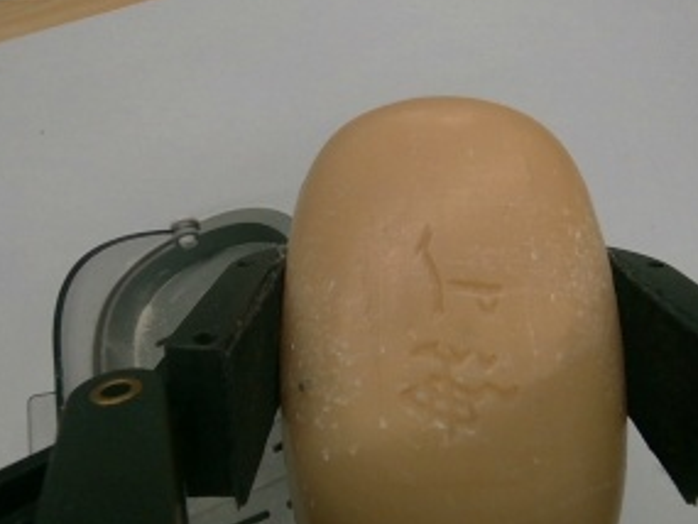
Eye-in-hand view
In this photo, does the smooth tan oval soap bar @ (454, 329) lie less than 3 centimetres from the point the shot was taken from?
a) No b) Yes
a) No
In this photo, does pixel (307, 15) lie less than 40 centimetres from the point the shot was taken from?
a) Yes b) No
a) Yes
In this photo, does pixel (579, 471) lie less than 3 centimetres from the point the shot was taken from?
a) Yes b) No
b) No
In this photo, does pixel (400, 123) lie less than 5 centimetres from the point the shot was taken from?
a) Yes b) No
b) No
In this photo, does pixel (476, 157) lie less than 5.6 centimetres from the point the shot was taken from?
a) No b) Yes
a) No
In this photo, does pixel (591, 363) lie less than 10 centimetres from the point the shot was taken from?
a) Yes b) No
a) Yes
